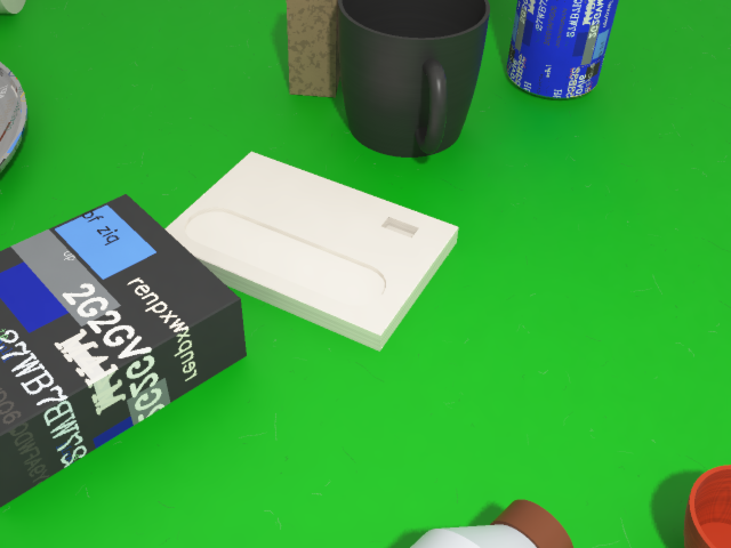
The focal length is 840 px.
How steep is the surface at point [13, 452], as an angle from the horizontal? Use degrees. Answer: Approx. 90°
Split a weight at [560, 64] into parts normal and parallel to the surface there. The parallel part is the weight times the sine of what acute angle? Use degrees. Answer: Approx. 90°
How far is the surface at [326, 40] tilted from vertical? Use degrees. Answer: Approx. 0°
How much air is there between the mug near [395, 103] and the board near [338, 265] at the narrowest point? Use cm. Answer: Approx. 4.2 centimetres
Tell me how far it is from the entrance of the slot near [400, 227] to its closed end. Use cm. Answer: Approx. 0.6 centimetres
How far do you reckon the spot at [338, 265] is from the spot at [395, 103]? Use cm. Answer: Approx. 11.6 centimetres
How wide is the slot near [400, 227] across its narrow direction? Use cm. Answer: Approx. 1.0 centimetres
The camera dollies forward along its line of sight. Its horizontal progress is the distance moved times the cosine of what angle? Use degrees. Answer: Approx. 44°
